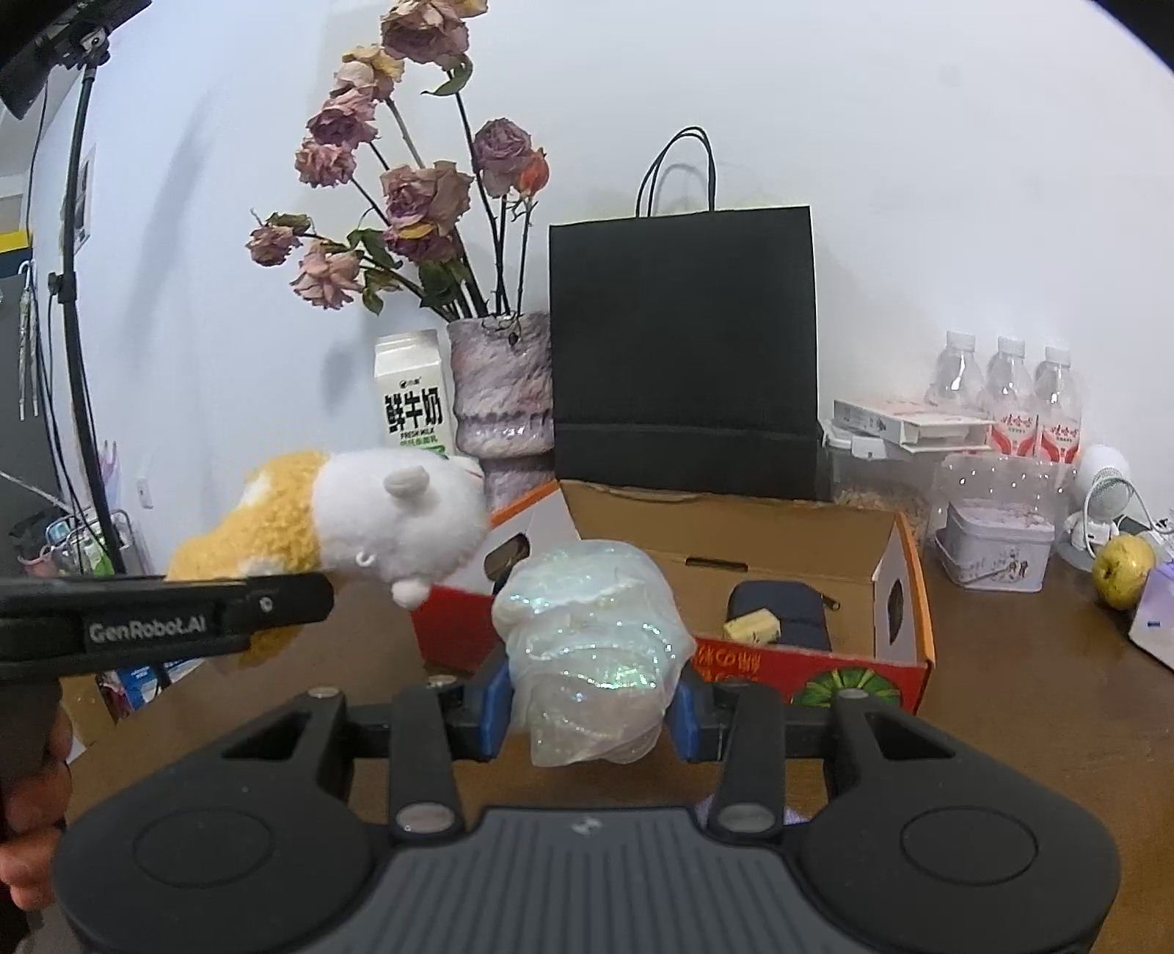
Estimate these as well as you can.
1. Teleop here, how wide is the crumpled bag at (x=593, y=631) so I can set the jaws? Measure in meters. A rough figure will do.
Looks like 0.04 meters.
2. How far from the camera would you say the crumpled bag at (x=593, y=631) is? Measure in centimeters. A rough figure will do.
It's roughly 12 centimeters from the lens.
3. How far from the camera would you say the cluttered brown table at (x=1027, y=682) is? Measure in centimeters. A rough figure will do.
It's 28 centimeters away.
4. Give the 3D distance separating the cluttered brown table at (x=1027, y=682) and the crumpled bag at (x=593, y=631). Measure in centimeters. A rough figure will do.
Around 35 centimeters.
